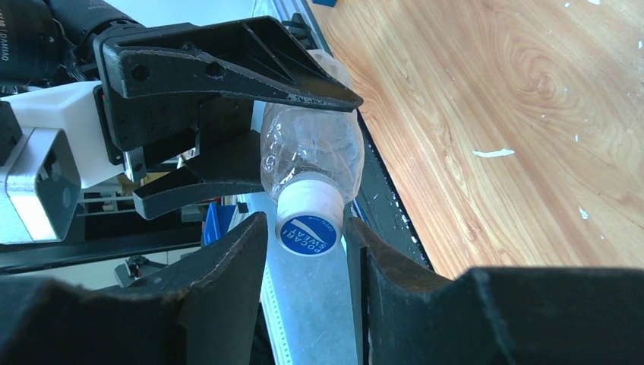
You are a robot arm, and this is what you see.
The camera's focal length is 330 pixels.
Which one would leave more free room on a small plate if set down on it, the white cap at (309,201) or the bottle at (311,138)?
Answer:
the white cap
If you could just squeeze the bottle at (311,138) through an opening, would the white cap at (309,201) make it through that same opening?
Answer:
yes
